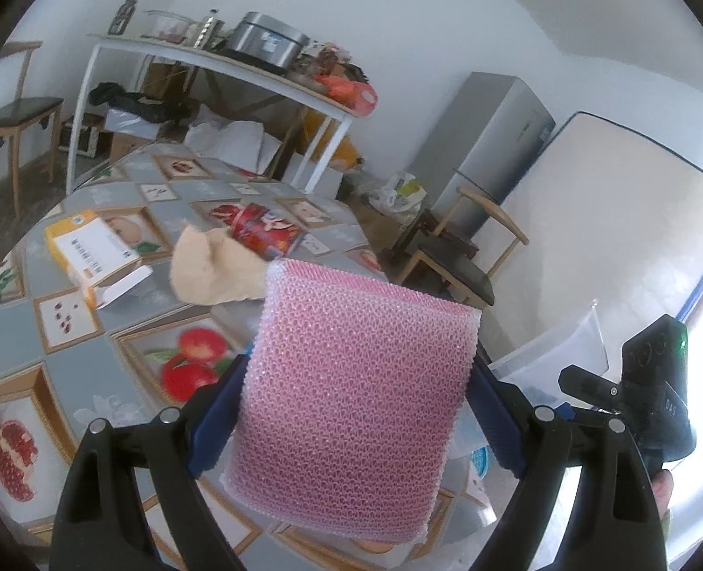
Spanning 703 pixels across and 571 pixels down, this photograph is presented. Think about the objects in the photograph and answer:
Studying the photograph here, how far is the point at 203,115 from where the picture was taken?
1.141 meters

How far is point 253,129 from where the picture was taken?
1288mm

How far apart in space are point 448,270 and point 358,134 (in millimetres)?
1523

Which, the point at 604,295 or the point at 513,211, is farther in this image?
the point at 513,211

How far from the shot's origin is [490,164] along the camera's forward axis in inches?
68.89

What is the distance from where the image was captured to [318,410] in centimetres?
8.5

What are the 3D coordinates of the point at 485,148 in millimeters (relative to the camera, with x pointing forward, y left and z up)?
(1668, -928, 952)

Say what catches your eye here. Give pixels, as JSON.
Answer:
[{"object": "table", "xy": [77, 358]}]

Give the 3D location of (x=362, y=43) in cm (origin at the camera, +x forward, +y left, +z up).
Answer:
(154.6, -7.1, 177.9)

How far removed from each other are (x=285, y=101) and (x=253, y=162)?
57.9 cm

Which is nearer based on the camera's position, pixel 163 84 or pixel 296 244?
pixel 296 244

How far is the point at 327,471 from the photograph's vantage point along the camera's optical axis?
0.262 feet

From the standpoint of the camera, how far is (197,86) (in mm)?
1451

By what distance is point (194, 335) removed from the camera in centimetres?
24.4

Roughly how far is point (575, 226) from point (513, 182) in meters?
0.710

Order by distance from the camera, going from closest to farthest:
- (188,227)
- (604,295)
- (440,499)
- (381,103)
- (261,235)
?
(440,499), (188,227), (261,235), (604,295), (381,103)

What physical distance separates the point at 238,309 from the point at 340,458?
0.254m

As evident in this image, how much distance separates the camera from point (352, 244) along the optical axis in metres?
0.587
